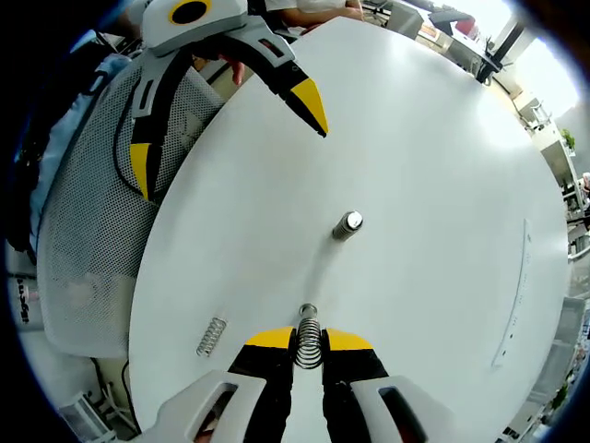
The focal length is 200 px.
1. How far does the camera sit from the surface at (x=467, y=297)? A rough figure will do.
roughly 18cm
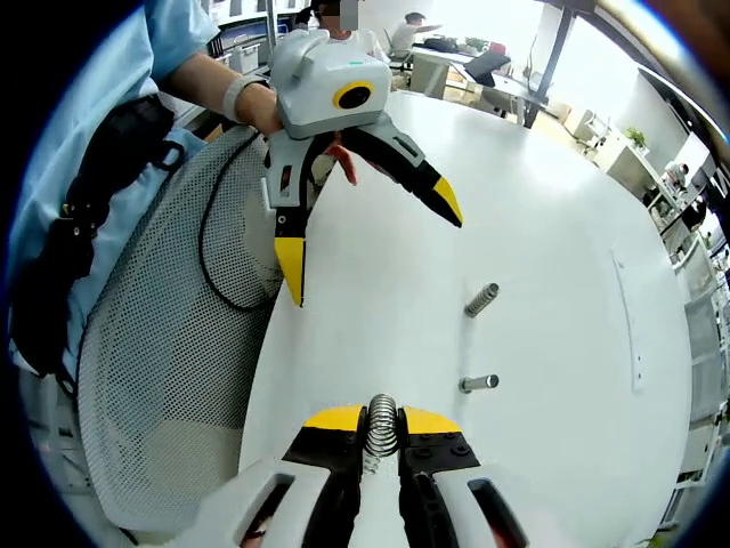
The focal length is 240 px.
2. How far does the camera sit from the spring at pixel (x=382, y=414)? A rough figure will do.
roughly 10cm
